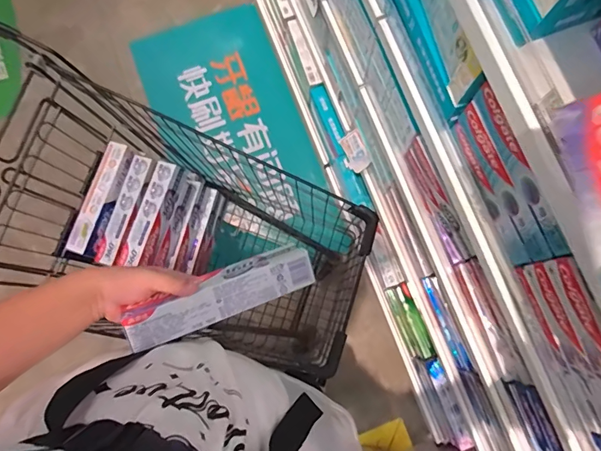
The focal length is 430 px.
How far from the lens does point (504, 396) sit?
0.820m

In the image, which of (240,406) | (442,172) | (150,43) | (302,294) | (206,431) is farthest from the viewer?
(150,43)

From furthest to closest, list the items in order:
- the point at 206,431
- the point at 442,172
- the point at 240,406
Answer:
the point at 442,172, the point at 240,406, the point at 206,431

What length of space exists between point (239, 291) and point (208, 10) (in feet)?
5.073

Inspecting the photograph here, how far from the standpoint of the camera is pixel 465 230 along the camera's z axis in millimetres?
729

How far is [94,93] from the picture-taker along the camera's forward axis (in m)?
0.813

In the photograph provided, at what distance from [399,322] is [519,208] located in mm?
800

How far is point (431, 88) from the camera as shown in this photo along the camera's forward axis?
25.73 inches

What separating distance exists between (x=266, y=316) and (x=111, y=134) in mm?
530

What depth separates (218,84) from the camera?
1617 millimetres

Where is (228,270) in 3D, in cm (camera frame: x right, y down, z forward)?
(-8.9, 5.6, 54.1)

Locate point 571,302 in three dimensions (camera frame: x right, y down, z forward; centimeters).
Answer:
(32.0, 9.1, 51.5)

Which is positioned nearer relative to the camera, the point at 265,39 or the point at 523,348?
the point at 523,348

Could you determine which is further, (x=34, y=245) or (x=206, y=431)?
(x=34, y=245)

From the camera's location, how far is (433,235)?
888mm

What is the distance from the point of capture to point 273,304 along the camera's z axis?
1043 mm

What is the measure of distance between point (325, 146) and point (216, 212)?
487 mm

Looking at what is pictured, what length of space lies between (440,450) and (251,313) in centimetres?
73.8

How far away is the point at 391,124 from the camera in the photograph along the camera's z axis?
2.896 feet

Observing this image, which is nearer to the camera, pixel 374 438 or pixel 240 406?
pixel 240 406

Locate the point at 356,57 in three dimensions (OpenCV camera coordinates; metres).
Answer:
(0.121, -0.362, 0.938)

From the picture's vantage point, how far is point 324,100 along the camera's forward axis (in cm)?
128.5

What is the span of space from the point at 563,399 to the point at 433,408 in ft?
2.366
